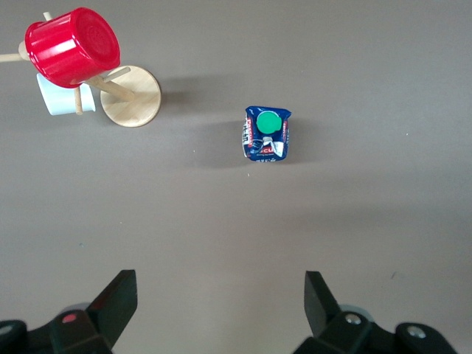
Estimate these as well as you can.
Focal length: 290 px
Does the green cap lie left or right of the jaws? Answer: right
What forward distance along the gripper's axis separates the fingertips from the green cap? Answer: 10.2 inches
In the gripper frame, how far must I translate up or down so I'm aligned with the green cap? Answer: 4.9 inches up
